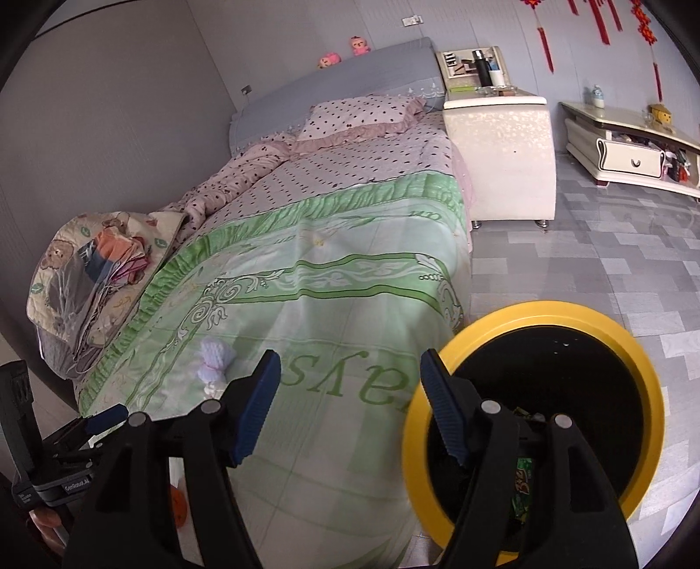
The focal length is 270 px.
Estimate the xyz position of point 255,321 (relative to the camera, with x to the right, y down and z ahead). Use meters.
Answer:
(-0.170, 0.065, 0.456)

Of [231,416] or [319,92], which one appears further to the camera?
[319,92]

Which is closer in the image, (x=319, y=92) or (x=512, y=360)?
(x=512, y=360)

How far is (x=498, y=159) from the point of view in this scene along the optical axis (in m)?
0.89

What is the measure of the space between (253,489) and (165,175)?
2329 mm

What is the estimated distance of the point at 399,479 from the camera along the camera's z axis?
214 millimetres

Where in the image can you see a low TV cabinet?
(629, 149)

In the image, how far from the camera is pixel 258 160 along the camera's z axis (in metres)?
1.60

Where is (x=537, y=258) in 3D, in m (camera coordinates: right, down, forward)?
(0.756, -0.105, 0.903)

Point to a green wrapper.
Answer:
(523, 490)

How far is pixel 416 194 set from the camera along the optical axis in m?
0.57

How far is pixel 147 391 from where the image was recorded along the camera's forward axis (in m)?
0.41

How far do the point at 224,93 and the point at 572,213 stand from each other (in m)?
3.14

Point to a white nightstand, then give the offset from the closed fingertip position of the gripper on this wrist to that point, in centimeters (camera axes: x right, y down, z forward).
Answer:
[502,161], offset (62.0, -53.9, 76.3)

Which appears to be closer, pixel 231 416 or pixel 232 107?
pixel 231 416

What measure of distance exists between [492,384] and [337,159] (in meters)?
1.27

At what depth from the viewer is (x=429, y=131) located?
3.378 ft

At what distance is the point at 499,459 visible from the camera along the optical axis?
52 millimetres

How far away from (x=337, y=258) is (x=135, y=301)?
2.883ft

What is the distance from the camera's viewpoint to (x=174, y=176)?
176.6cm
